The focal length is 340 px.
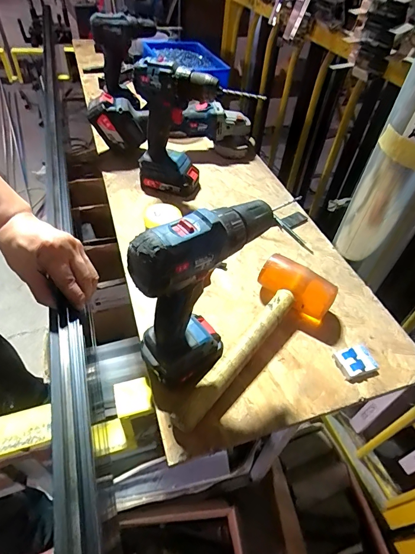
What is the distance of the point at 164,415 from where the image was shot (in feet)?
1.296

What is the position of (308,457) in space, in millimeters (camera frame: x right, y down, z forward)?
(325, 579, 1089)

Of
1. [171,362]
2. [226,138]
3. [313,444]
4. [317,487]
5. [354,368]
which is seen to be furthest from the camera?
[313,444]

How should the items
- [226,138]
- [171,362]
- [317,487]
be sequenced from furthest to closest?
[317,487], [226,138], [171,362]

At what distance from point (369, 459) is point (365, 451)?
0.023 metres

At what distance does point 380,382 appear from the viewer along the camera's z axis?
1.444ft

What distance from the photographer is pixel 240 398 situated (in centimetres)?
41.6

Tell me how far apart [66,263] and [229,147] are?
0.551 m

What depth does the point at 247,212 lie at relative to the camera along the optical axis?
0.334 meters

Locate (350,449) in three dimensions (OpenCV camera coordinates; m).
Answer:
(0.455, 0.547, 1.079)

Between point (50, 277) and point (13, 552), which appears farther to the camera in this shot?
point (13, 552)

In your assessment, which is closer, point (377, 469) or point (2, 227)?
point (2, 227)

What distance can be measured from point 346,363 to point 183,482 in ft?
1.560

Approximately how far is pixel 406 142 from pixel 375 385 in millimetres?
318

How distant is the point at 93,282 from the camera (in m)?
0.446

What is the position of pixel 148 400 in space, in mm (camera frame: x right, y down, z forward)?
(-72, 151, 414)

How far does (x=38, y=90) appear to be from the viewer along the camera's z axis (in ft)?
4.457

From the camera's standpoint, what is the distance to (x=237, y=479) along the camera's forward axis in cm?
100.4

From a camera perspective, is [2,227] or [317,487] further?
[317,487]

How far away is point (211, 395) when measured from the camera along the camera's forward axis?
0.389 meters

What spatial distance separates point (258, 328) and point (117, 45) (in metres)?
0.821

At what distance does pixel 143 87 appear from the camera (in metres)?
0.588

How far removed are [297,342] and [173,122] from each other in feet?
1.476
